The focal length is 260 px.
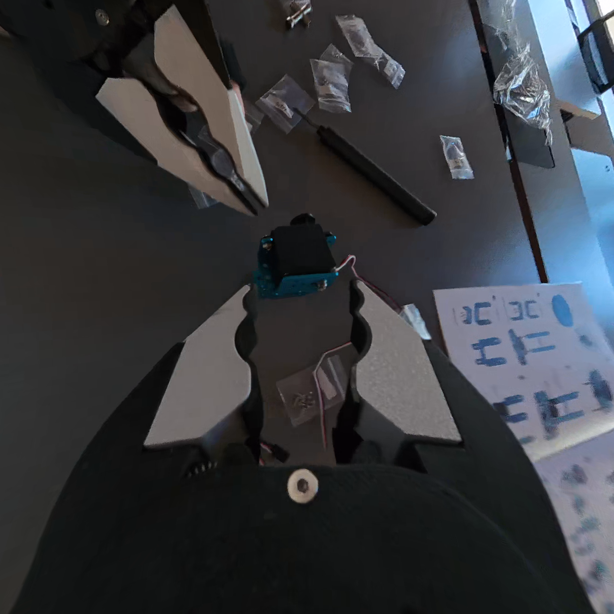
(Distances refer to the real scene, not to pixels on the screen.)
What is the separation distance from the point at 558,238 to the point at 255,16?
1.626 feet

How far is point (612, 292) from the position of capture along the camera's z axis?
0.409m

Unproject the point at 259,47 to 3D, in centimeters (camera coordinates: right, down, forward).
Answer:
(-5.1, -27.5, 27.3)

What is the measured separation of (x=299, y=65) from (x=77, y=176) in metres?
0.253

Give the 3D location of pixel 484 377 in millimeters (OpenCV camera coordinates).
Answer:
(195, 77, 282)

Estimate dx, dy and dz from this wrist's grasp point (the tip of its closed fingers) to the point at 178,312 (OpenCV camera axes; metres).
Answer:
(-0.100, 0.018, 0.050)

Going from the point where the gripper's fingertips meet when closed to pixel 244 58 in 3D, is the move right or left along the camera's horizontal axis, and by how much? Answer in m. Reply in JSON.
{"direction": "left", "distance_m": 0.062}

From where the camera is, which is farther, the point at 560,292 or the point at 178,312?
the point at 560,292

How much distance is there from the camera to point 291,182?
0.258 m

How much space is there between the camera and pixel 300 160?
10.48 inches

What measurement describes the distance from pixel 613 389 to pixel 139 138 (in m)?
0.571

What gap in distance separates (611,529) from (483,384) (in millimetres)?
249

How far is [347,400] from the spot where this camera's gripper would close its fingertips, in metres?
0.132

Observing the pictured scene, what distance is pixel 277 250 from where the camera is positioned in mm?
177

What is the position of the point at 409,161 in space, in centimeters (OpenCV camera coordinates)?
(12.6, -18.0, 31.7)

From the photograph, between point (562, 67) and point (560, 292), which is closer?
point (560, 292)

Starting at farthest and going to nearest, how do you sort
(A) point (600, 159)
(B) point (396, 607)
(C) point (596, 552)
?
1. (A) point (600, 159)
2. (C) point (596, 552)
3. (B) point (396, 607)

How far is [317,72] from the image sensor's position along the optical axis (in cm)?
29.2

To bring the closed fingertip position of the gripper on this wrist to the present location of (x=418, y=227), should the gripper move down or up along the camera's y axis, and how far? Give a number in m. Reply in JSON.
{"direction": "up", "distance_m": 0.080}

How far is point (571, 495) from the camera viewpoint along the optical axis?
11.59 inches

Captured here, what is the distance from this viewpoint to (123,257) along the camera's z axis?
0.198 meters

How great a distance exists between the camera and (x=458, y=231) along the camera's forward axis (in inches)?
12.72

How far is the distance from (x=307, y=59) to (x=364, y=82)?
0.074 m

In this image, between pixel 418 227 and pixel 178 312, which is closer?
pixel 178 312

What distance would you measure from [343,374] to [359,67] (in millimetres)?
367

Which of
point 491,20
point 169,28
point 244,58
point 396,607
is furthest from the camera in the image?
point 491,20

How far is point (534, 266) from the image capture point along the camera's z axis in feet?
1.176
